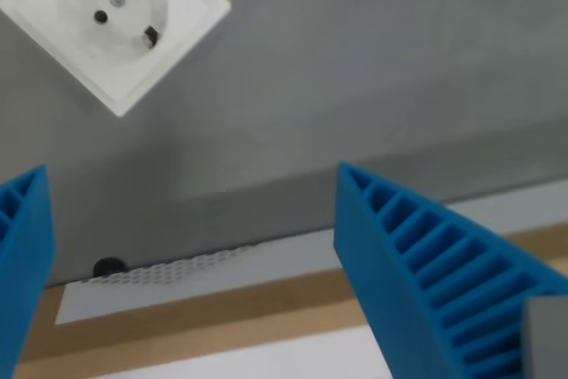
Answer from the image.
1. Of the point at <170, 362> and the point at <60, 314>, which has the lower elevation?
point at <60, 314>
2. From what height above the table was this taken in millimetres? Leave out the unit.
309
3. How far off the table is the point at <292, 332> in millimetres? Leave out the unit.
61
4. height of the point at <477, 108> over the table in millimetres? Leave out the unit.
0
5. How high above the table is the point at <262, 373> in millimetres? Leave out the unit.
62
